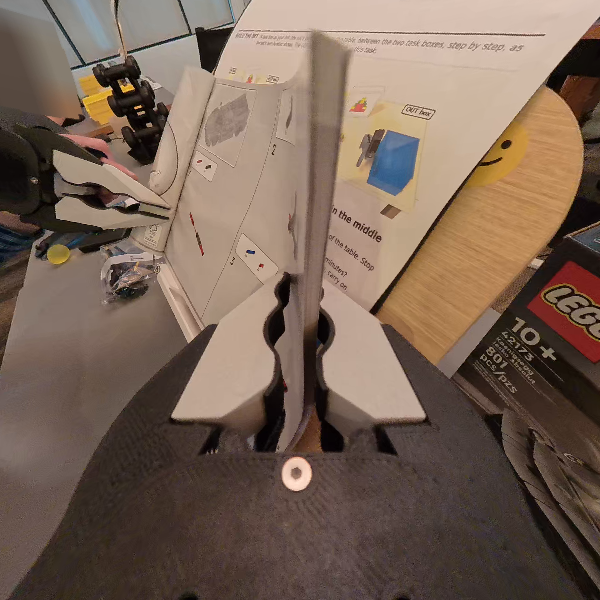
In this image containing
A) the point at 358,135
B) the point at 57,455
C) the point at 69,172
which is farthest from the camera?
the point at 57,455

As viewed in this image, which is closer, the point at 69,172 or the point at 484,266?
the point at 484,266

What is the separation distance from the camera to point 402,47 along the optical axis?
0.126 metres

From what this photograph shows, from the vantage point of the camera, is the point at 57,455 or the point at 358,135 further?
the point at 57,455

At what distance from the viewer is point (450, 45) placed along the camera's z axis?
112mm

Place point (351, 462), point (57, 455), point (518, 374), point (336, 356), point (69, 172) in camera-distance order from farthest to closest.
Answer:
point (57, 455) → point (69, 172) → point (518, 374) → point (336, 356) → point (351, 462)

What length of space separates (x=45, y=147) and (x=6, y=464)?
0.436m

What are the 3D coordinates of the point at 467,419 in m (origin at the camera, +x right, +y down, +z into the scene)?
(0.042, 0.030, 0.064)

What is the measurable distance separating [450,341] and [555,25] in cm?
12.1

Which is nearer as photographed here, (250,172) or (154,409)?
(154,409)

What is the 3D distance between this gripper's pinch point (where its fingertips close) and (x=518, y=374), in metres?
0.169

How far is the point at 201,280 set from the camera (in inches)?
9.25

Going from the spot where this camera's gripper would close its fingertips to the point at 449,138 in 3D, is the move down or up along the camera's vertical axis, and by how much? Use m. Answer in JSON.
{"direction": "up", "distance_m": 0.052}

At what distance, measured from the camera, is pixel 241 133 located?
20.4 cm

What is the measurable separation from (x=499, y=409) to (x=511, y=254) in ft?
0.584

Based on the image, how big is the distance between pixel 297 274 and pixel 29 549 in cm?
47.8

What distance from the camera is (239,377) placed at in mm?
74

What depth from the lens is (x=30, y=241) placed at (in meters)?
0.353

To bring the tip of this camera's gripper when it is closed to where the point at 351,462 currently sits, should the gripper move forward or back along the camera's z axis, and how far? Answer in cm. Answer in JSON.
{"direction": "back", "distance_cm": 10.1}

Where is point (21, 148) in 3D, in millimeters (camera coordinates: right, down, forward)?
(-251, -136, 227)

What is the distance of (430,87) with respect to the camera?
4.46 inches

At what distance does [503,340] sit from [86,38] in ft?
18.052

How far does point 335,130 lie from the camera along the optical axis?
0.226 ft

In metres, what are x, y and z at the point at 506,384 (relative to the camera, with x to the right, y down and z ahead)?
(0.156, 0.064, 0.191)

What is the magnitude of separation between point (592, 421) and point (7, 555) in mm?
572

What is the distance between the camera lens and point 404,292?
0.116 m

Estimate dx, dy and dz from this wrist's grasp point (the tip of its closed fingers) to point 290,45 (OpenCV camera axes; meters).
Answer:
(-0.007, -0.168, 0.029)
